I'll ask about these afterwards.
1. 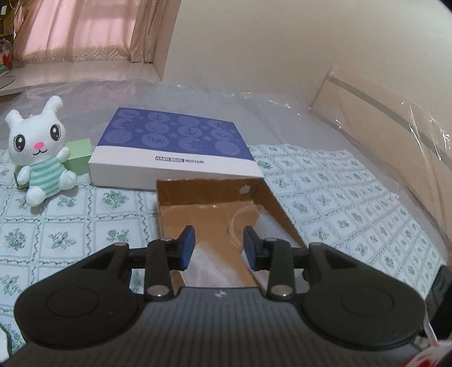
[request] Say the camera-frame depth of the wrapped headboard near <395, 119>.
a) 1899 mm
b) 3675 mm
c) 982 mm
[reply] c) 982 mm
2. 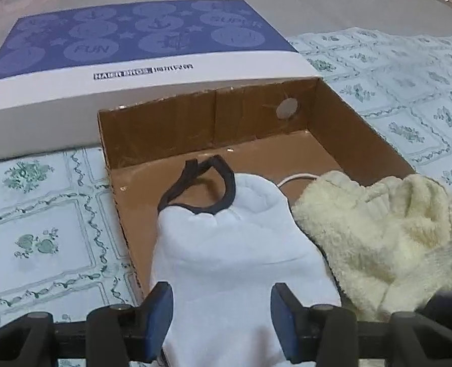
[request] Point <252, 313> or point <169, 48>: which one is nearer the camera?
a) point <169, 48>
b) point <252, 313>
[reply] b) point <252, 313>
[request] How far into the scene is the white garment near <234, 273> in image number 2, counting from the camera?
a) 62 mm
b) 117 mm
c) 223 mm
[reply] c) 223 mm
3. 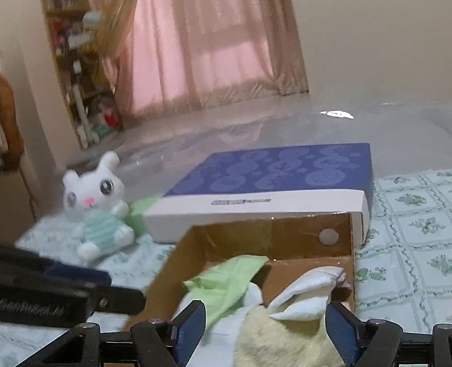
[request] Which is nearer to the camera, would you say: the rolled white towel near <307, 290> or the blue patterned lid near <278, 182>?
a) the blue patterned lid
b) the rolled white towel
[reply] b) the rolled white towel
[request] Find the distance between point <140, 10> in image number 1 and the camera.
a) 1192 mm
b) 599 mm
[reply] a) 1192 mm
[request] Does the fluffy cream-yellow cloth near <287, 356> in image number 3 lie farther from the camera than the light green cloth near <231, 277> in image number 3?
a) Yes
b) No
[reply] b) No
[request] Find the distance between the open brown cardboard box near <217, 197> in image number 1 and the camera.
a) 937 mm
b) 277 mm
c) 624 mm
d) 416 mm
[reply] d) 416 mm
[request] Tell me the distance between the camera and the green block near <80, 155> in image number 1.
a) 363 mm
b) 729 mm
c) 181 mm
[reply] a) 363 mm
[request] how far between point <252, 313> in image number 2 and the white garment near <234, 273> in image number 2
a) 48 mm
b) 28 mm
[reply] b) 28 mm
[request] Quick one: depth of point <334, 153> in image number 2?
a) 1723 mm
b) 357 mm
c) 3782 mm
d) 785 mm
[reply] b) 357 mm
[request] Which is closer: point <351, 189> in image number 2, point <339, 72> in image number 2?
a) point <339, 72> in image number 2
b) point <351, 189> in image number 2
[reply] b) point <351, 189> in image number 2
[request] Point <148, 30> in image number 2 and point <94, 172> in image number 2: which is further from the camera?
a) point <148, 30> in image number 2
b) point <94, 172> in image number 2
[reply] a) point <148, 30> in image number 2
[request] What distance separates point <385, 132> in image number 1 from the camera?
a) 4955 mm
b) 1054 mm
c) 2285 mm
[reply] b) 1054 mm
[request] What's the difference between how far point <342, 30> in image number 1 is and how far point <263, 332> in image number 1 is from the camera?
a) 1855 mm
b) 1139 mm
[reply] b) 1139 mm
